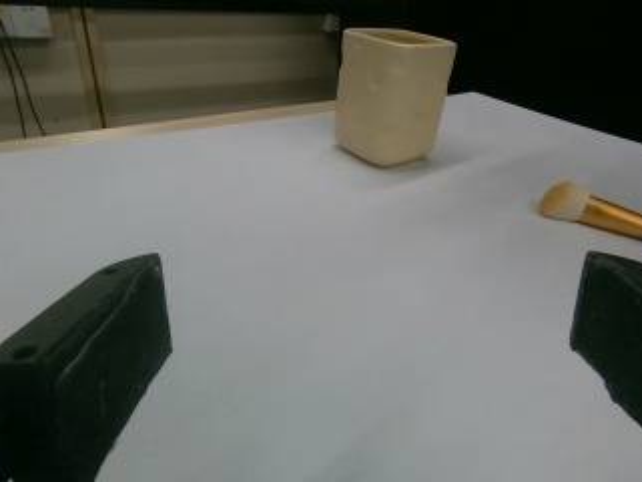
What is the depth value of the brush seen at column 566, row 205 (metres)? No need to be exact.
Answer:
approximately 0.34 m
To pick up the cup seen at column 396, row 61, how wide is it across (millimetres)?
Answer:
approximately 97 mm
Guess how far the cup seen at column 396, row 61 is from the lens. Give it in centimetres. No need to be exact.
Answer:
approximately 35 cm
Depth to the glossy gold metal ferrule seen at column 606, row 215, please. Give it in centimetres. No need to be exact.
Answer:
approximately 34 cm
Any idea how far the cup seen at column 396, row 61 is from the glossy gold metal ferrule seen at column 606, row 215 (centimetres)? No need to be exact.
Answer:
approximately 21 cm
